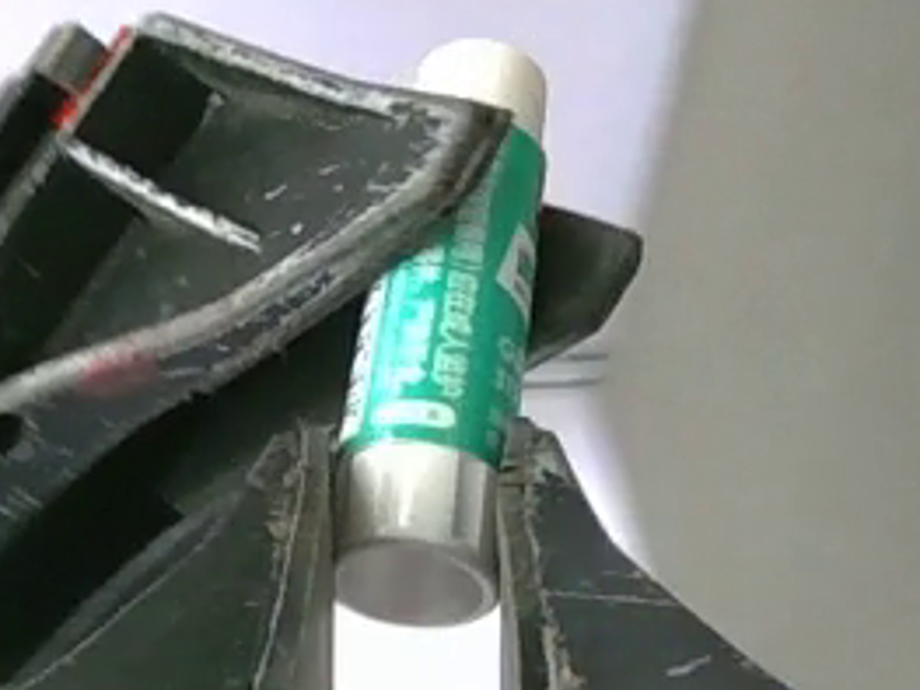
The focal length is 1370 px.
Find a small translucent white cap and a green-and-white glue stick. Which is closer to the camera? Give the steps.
Small translucent white cap: pixel (480, 71), depth ~ 16.6 cm
Green-and-white glue stick: pixel (435, 397), depth ~ 14.2 cm
Comparison: 14.2 < 16.6
Closer: green-and-white glue stick
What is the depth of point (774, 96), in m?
0.65
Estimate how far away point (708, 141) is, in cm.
73.8
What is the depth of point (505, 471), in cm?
13.6
